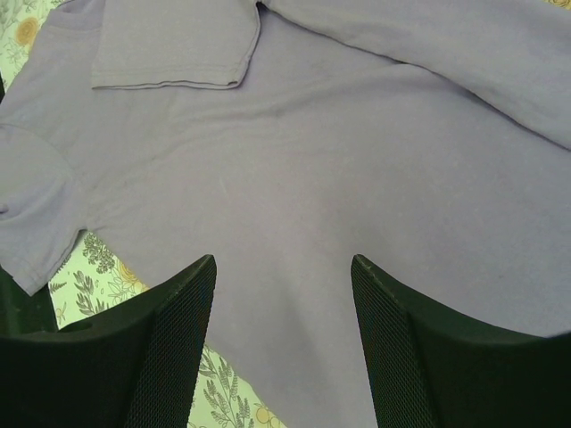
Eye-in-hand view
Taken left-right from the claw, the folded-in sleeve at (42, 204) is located 27 centimeters to the left.
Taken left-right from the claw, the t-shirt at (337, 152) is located 4 centimeters to the right.
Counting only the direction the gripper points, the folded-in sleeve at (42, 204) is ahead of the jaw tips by 18 centimeters.
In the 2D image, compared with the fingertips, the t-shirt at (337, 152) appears higher.
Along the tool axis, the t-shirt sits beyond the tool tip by 15 centimeters.
